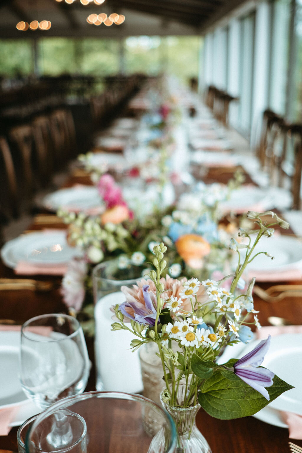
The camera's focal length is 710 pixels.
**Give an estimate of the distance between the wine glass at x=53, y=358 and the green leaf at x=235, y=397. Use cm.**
23.4 centimeters

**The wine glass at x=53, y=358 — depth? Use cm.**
80.6 centimeters

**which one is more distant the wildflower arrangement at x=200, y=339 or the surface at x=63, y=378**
the surface at x=63, y=378

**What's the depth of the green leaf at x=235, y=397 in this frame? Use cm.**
67.4 centimeters

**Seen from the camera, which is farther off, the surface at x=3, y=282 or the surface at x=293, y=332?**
the surface at x=3, y=282

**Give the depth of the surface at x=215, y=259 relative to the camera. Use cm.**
98.4 centimeters

